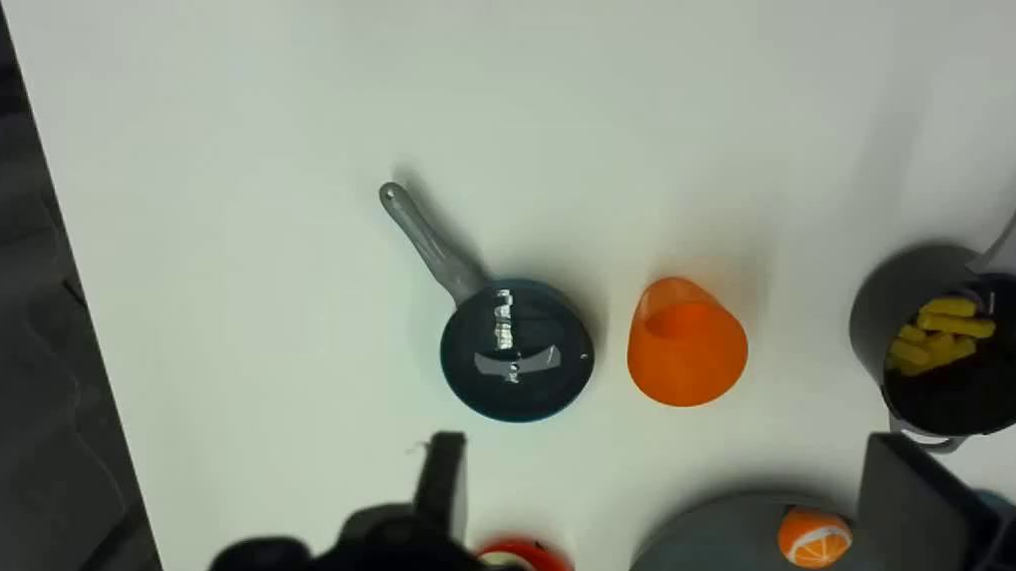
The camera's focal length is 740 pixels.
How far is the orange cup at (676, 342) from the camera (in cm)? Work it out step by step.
Actual size ~ 8.5 cm
Endpoints: (638, 304), (724, 390)
Apparent size = sqrt((724 - 638)**2 + (390 - 304)**2) = 122 px
Depth = focal length * actual size / apparent size = 740 * 8.5 / 122 = 51.6 cm
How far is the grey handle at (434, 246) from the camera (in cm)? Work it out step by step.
Actual size ~ 9.9 cm
Endpoints: (383, 184), (474, 294)
Apparent size = sqrt((474 - 383)**2 + (294 - 184)**2) = 143 px
Depth = focal length * actual size / apparent size = 740 * 9.9 / 143 = 51.2 cm
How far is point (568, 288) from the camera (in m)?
0.557
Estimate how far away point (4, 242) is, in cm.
114.9
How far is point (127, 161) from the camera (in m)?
0.532
